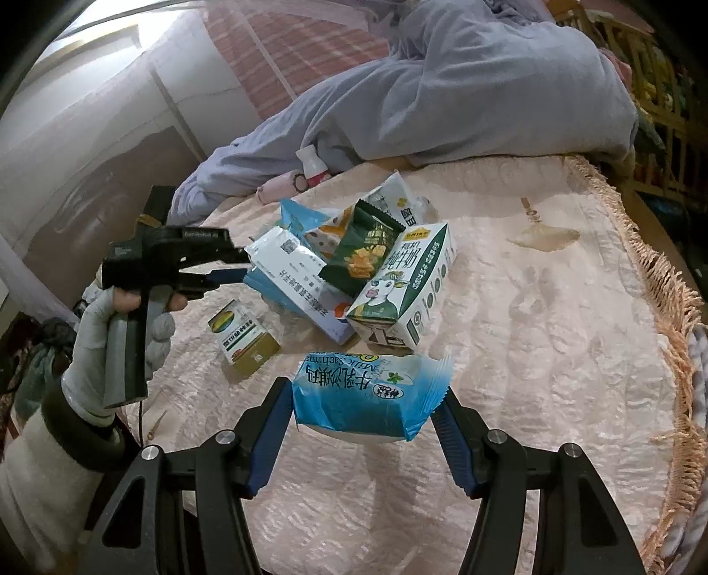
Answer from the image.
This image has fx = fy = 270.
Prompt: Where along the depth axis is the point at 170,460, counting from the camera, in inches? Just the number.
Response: 2.4

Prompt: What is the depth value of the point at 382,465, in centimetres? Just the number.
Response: 14.4

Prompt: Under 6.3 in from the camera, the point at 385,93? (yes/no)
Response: No.

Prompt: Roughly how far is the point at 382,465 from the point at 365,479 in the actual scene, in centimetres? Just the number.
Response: 1.4

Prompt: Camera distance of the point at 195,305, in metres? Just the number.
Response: 0.421

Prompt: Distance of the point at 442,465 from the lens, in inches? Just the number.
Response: 5.1

